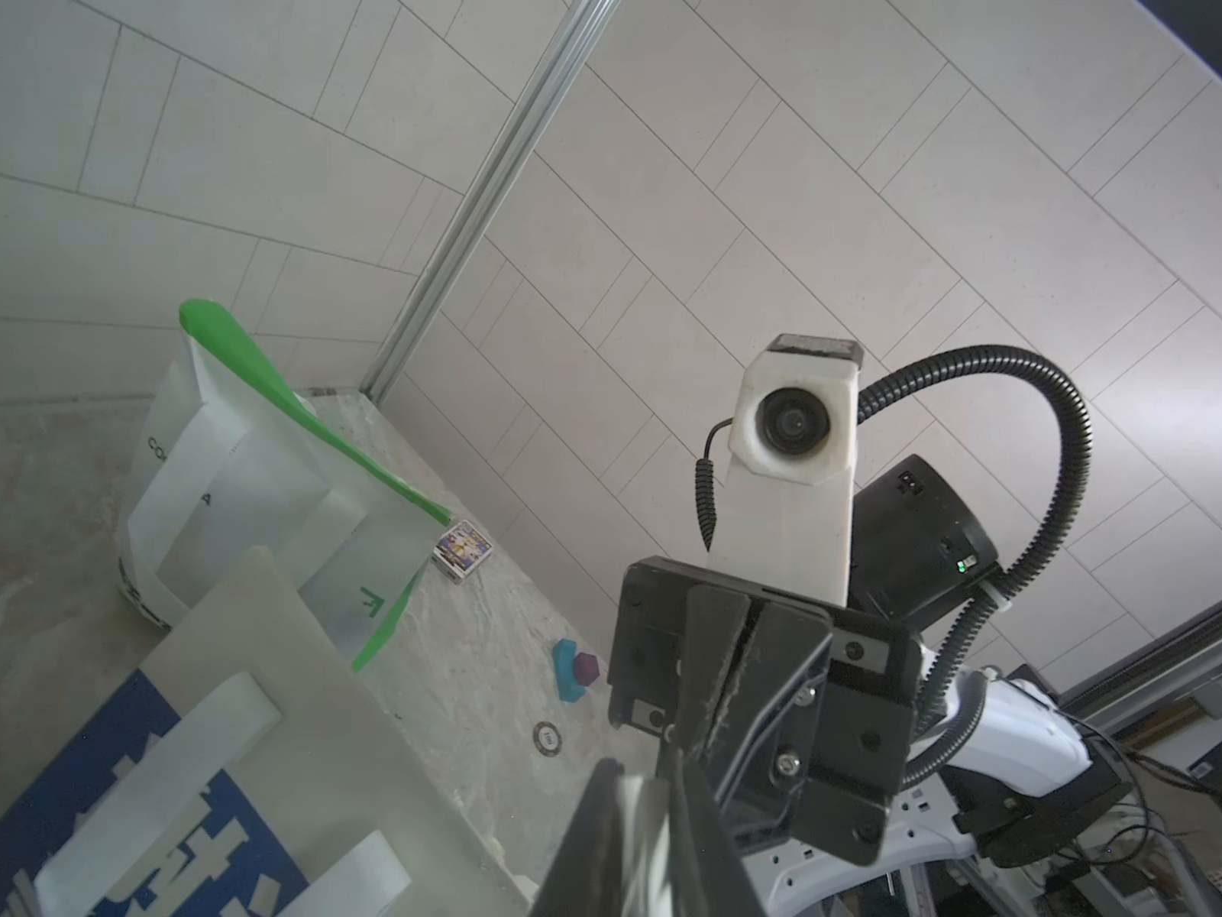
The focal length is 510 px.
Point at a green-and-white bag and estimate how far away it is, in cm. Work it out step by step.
Pixel: (244, 475)
Edge pixels: (137, 448), (435, 542)
Span in pixels = √((435 − 137)² + (542 − 448)²) = 312 px
Actual span ≈ 20.7 cm
Distance = focal length × actual span ÷ span in pixels = 510 × 20.7 ÷ 312 = 33.8 cm
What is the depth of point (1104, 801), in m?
0.360
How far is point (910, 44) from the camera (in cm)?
56.7
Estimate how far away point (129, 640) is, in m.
0.403
